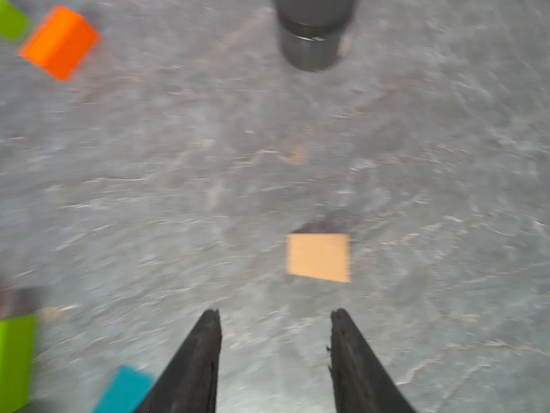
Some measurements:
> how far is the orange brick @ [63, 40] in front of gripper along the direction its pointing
about 9.6 inches
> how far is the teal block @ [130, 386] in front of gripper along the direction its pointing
about 2.4 inches
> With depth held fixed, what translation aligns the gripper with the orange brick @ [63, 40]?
8.3 inches left, then 2.6 inches up
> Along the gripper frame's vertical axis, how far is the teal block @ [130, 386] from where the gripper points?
5.8 inches down
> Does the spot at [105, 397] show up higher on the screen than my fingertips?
no
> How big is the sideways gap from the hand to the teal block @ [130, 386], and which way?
4.3 inches left
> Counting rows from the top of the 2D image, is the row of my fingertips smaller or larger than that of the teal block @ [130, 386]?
smaller
